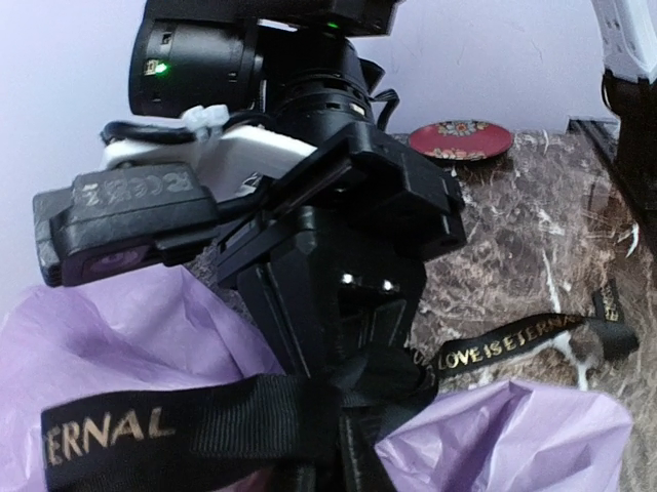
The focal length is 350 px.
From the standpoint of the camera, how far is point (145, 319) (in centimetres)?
21.0

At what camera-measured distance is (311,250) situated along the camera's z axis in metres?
0.110

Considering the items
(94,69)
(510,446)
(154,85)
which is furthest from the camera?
(94,69)

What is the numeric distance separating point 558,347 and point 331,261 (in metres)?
0.195

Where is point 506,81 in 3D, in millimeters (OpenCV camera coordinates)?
(329, -292, 512)

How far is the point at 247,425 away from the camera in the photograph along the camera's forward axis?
70 mm

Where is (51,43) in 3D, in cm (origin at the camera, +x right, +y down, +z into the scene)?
(-42.5, -32.4, 37.9)

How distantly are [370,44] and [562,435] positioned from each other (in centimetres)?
62.8

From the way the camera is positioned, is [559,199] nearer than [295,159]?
No

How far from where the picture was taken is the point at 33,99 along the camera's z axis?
0.374 meters

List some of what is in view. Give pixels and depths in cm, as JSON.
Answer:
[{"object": "narrow black gold-lettered ribbon", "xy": [513, 336], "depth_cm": 21.8}]

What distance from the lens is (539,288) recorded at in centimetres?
24.6

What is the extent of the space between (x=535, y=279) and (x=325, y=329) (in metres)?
0.228

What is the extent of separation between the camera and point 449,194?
0.126m

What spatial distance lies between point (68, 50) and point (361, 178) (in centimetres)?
59.8

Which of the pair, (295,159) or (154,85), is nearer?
(295,159)

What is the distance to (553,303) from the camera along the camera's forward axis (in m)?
0.230

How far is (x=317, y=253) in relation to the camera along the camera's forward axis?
11.1cm
